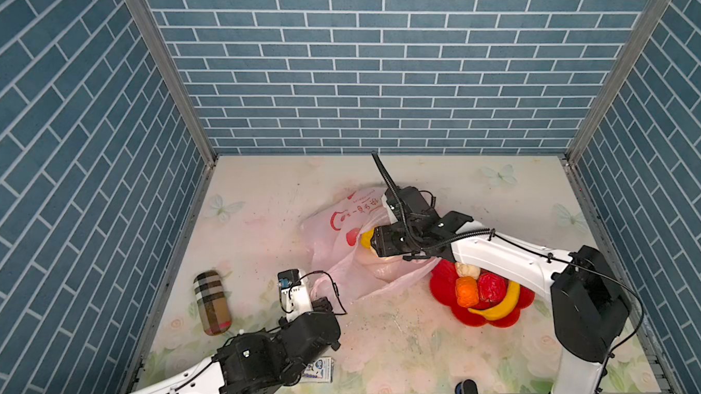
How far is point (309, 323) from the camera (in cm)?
56.0
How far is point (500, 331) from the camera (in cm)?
87.9
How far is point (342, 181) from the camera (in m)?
1.166
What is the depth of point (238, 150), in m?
1.262
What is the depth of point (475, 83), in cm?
106.1
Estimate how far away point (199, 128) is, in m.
1.161
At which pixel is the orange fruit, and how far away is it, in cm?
(466, 286), 88.9 cm
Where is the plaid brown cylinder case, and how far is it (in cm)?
(215, 309), 87.5 cm
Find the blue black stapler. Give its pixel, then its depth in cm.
(466, 387), 75.7 cm
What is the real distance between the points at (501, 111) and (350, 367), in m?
0.813
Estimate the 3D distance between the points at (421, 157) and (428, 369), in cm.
64.5
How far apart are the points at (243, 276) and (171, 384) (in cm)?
47.6
